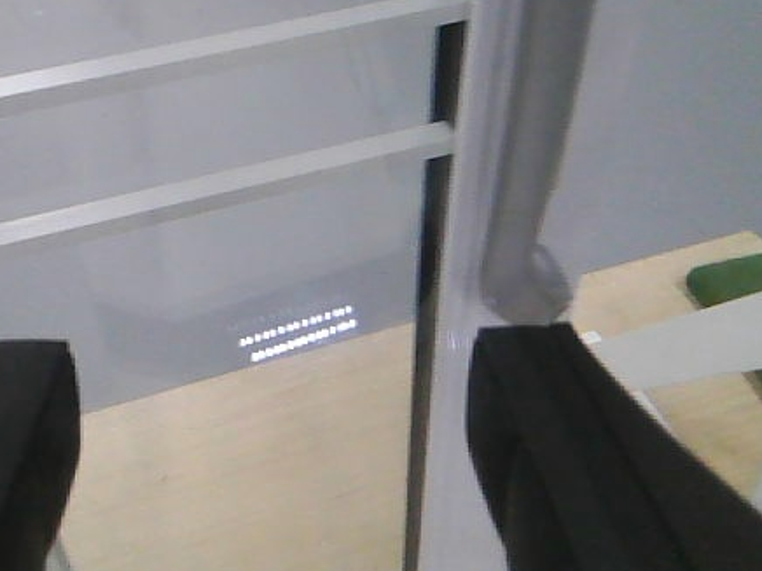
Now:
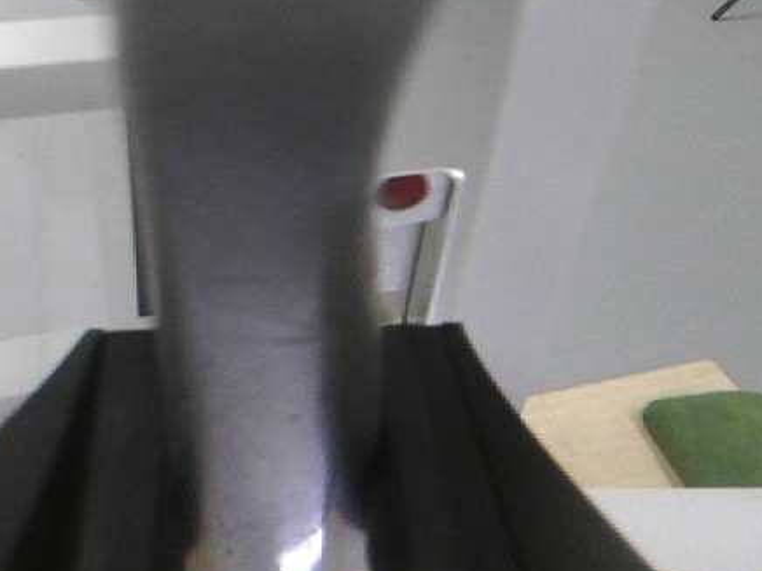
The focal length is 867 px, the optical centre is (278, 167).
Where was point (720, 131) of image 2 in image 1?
[760, 31]
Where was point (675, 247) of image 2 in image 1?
[717, 138]
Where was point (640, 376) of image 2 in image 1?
[686, 250]
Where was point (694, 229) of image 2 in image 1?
[736, 121]
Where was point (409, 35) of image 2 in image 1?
moved
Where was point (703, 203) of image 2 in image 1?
[744, 97]
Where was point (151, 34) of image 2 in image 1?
moved
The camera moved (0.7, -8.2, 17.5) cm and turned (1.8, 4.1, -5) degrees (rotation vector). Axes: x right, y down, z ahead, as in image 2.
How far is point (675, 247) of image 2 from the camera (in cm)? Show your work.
Same point in image 1: (717, 138)
Lens distortion: small
Without the rotation = (717, 138) rotated by (-1.8, -4.1, 5) degrees = (641, 200)
Shift in y = 200 − 247 = -47 px
Pixels from centre = 200 − 167 = 33 px
Depth = (focal length × move down − pixels from centre × move ahead) ÷ shift = (867 × (-8.2) − 33 × 17.5) ÷ (-47) = (-7109.4 − 577.5) ÷ (-47) = -7686.9 ÷ (-47) = 163.6 cm
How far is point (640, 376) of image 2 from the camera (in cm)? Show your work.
Same point in image 1: (686, 250)
Lens distortion: small
Without the rotation = (686, 250) rotated by (-1.8, -4.1, 5) degrees = (604, 306)
Shift in y = 306 − 376 = -70 px
Pixels from centre = 306 − 167 = 139 px
Depth = (focal length × move down − pixels from centre × move ahead) ÷ shift = (867 × (-8.2) − 139 × 17.5) ÷ (-70) = (-7109.4 − 2432.5) ÷ (-70) = -9541.9 ÷ (-70) = 136.3 cm
